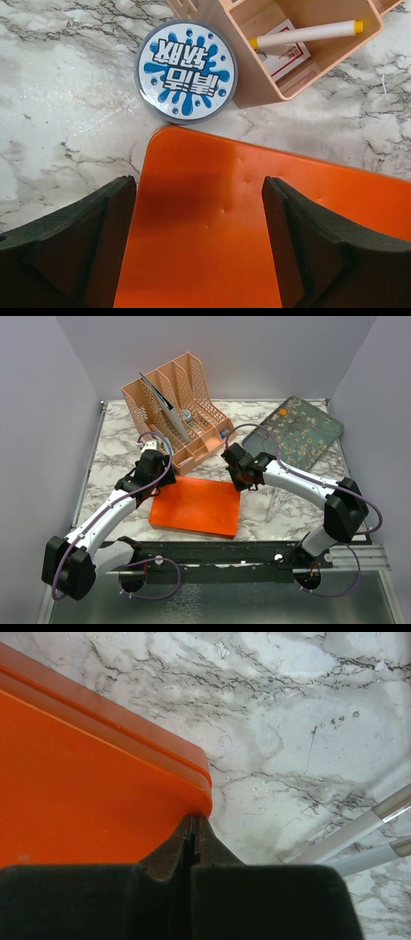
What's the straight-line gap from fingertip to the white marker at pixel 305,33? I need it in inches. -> 5.3
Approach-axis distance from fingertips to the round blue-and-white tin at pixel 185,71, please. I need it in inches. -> 2.9
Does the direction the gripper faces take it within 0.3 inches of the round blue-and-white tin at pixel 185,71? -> No.
